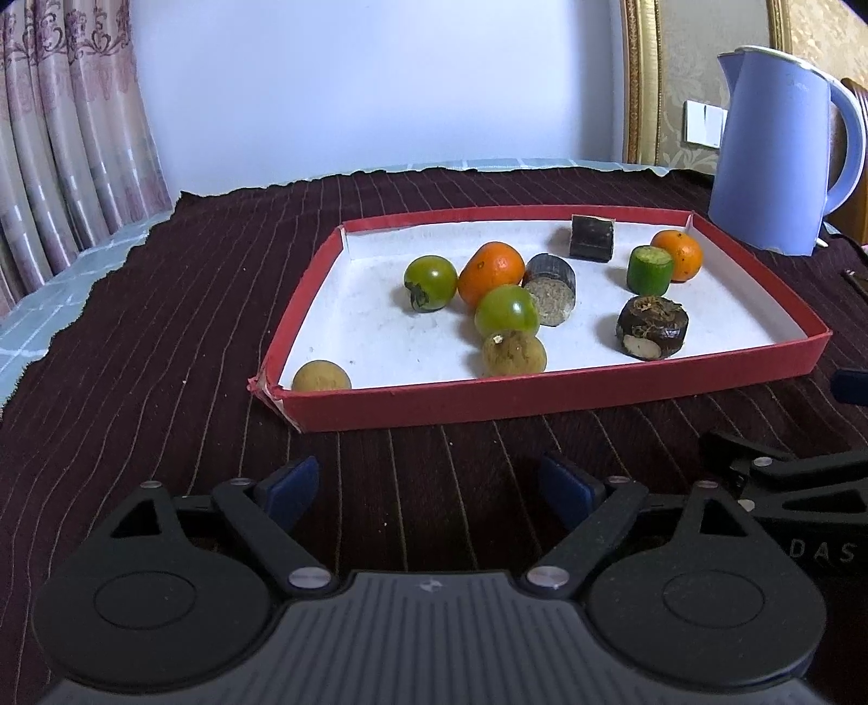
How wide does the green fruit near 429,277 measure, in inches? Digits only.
1.2

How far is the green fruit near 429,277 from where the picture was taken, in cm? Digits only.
23.8

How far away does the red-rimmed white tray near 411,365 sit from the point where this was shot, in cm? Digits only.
21.8

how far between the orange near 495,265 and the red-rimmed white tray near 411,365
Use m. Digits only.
0.074

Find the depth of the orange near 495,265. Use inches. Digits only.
8.8

